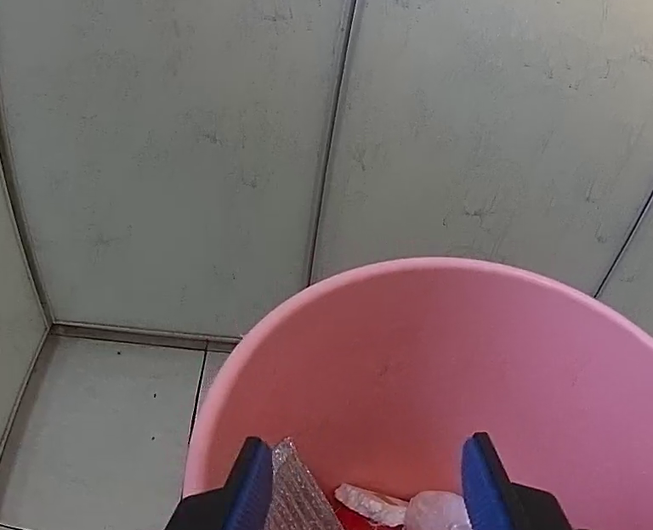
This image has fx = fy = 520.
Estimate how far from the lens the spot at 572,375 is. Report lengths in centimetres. 24.2 centimetres
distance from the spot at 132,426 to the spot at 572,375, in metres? 0.587 metres
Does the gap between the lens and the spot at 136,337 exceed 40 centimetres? Yes
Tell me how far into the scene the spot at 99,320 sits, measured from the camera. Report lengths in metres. 0.710 metres
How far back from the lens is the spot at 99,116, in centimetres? 50.6 centimetres
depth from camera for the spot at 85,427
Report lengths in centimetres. 63.7 centimetres
